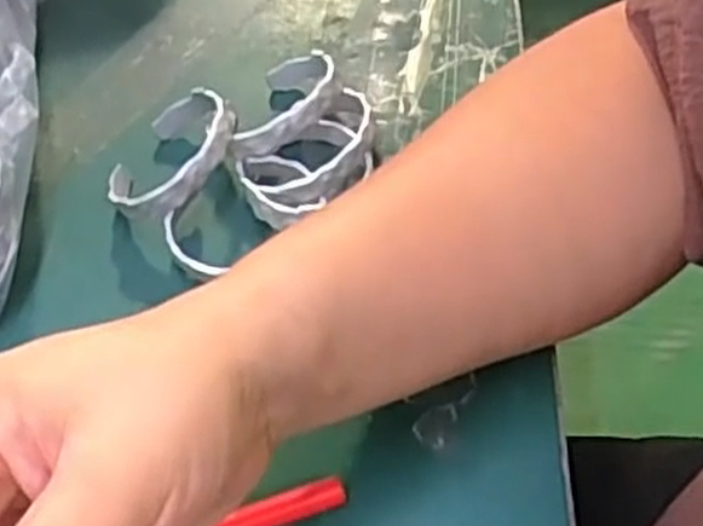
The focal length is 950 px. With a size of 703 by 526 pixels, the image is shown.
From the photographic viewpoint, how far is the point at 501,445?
32.2cm

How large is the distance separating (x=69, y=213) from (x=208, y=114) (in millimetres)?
71

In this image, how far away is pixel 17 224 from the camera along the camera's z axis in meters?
0.357

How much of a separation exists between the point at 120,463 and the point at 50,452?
0.072 ft

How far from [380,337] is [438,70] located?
0.191 meters

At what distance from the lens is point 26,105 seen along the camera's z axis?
15.00 inches

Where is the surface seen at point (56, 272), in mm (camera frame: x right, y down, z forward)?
(-118, 3, 376)

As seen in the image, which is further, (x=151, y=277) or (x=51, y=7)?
(x=51, y=7)

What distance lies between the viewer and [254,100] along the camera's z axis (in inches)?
16.83

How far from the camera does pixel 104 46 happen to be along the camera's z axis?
0.456m

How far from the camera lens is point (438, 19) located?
453 millimetres

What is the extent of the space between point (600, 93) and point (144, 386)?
186 mm

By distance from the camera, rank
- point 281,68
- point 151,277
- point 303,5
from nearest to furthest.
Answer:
point 151,277 → point 281,68 → point 303,5

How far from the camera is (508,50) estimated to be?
433 mm

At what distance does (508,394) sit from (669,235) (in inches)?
2.95

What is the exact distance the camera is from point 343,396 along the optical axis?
273mm

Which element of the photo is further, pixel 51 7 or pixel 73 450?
pixel 51 7

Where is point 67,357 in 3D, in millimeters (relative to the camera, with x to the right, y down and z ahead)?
(-67, 22, 225)

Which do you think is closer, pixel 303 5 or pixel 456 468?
pixel 456 468

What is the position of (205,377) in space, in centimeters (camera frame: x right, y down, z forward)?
(-3.5, 2.7, 22.9)

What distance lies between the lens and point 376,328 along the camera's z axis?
273 millimetres

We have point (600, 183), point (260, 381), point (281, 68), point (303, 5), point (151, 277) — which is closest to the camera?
point (260, 381)

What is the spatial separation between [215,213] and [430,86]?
114 mm
